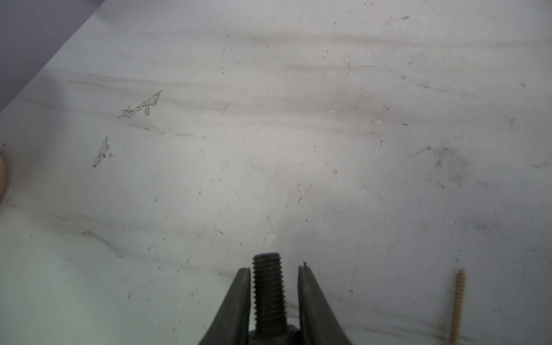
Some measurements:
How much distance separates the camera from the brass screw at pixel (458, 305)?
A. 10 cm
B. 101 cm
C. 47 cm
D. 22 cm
A. 10 cm
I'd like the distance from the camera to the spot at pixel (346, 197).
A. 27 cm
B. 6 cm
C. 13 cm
C. 13 cm
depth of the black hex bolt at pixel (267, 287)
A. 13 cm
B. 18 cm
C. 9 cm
C. 9 cm
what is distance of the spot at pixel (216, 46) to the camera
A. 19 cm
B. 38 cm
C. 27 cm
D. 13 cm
A. 19 cm
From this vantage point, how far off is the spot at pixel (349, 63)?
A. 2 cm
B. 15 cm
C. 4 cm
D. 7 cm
B. 15 cm
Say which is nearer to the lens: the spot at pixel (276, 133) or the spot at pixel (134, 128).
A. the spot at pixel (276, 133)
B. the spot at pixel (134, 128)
A. the spot at pixel (276, 133)
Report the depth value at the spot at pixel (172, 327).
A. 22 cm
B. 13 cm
B. 13 cm
